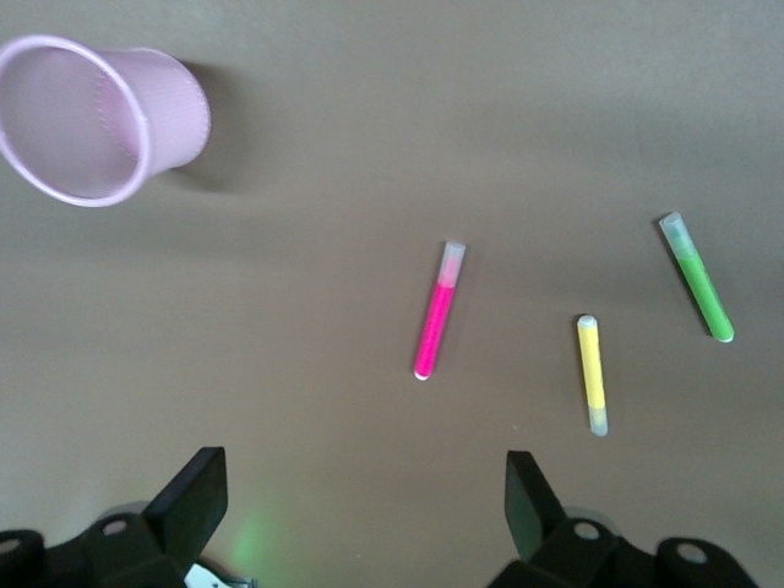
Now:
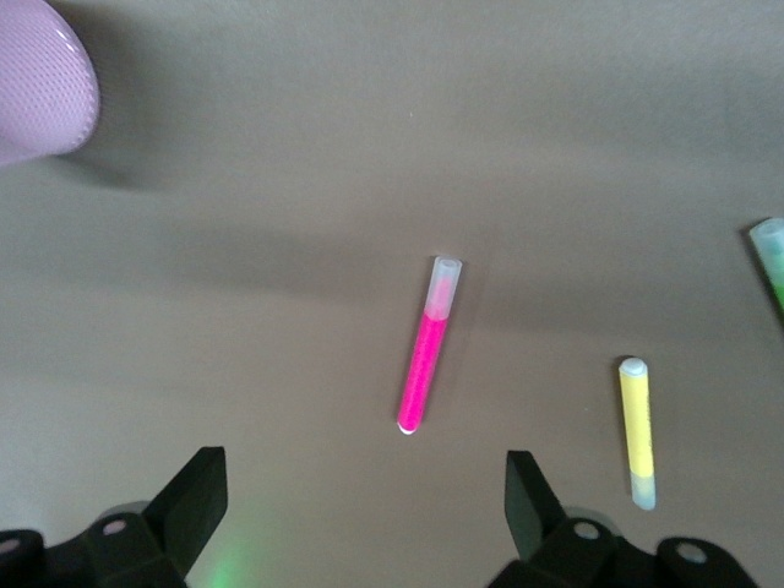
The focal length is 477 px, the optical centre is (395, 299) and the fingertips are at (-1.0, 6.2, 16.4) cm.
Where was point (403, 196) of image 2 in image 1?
[424, 198]
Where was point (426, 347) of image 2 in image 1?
[439, 310]
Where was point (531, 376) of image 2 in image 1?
[514, 332]
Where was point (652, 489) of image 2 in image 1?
[604, 418]
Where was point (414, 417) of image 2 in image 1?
[427, 366]
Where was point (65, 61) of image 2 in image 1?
[189, 103]
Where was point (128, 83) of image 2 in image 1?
[231, 118]
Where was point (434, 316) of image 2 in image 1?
[445, 285]
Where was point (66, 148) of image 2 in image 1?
[182, 163]
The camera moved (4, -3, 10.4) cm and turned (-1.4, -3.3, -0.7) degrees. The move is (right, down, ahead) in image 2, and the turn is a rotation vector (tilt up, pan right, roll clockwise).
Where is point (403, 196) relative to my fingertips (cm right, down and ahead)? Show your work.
Match in image 1: (424, 198)
Lens distortion: small
With the camera's turn undone = (424, 198) rotated by (1.4, 3.3, 0.7) degrees = (453, 186)
Parallax in x = 453 − 403 = 50 px
Pixels from centre = 453 − 395 = 58 px
Depth = (focal length × move right − pixels from centre × move ahead) / parallax = (477 × 4 − 58 × 10.4) / 50 = (1908 − 603.2) / 50 = 1304.8 / 50 = 26.1 cm
Right of the camera = (x − centre x) × depth / focal length = (403 − 395) × 26.1 / 477 = 0.4 cm
Down from the camera = (y − centre y) × depth / focal length = (196 − 299) × 26.1 / 477 = -5.6 cm
From the fingertips = (right, down, depth) − fingertips = (0.4, -5.6, 26.1) − (-1.0, 6.2, 16.4) = (1.4, -11.8, 9.7) cm
If I closed now, would that point be between the fingertips? no
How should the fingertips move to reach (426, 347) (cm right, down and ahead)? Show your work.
Match in image 1: (439, 310)
Lens distortion: small
With the camera's turn undone = (439, 310) rotated by (1.4, 3.3, 0.7) degrees = (467, 299)
Parallax in y = 299 − 347 = -48 px
Pixels from centre = 299 − 299 = 0 px
Depth = (focal length × move down − pixels from centre × move ahead) / parallax = (477 × (-3) − 0 × 10.4) / (-48) = (-1431 − 0) / (-48) = -1431 / (-48) = 29.8 cm
Right of the camera = (x − centre x) × depth / focal length = (426 − 395) × 29.8 / 477 = 1.9 cm
Down from the camera = (y − centre y) × depth / focal length = (347 − 299) × 29.8 / 477 = 3.0 cm
From the fingertips = (right, down, depth) − fingertips = (1.9, 3.0, 29.8) − (-1.0, 6.2, 16.4) = (2.9, -3.2, 13.4) cm
If I closed now, would that point be between the fingertips? no
